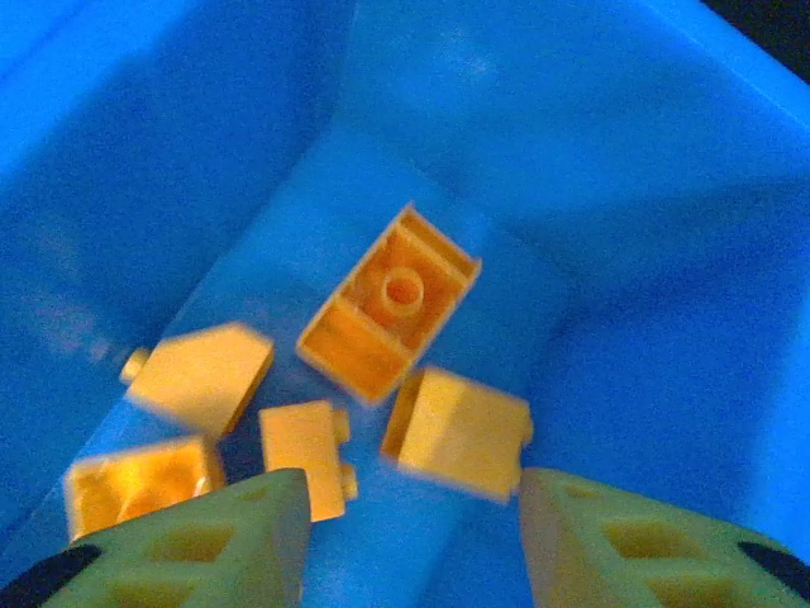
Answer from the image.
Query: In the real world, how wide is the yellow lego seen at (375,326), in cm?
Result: 3.2cm
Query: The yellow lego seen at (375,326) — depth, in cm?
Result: 14.9cm
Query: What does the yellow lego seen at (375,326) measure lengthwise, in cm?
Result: 6.1cm
